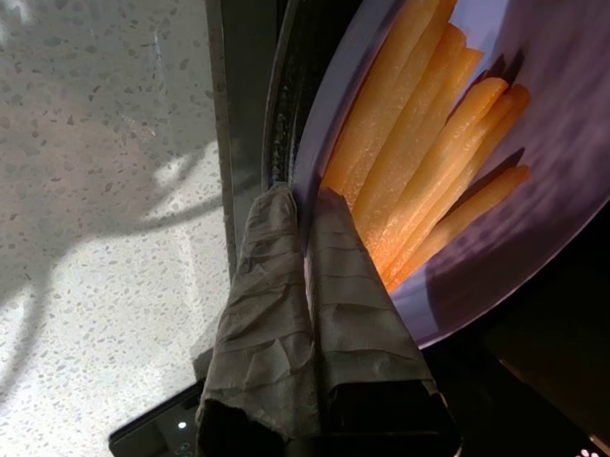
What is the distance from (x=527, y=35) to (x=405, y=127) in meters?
0.072

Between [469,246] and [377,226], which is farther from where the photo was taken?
[469,246]

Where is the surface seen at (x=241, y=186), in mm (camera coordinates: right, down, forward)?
(-33, -21, 234)

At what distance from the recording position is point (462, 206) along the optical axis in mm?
229

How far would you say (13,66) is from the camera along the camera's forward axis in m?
0.142

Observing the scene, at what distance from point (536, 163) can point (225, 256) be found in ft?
0.546

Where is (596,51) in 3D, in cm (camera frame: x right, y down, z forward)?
(12.4, -7.6, 21.3)

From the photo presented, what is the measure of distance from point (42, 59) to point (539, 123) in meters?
0.212

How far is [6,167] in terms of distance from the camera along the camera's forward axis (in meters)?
0.158

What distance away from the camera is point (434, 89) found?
16.9cm

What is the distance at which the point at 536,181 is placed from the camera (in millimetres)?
248

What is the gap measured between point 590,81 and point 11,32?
0.768 ft

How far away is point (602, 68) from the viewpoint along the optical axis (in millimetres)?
219

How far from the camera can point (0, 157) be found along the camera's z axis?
0.508 feet

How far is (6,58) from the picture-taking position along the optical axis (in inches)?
5.48

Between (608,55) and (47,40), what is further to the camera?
(608,55)

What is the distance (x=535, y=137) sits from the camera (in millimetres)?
232

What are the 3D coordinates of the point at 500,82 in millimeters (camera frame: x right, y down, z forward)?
(77, -58, 195)

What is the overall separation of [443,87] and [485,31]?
0.032 meters

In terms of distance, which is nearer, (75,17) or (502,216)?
(75,17)

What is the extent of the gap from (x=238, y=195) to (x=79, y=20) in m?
0.112
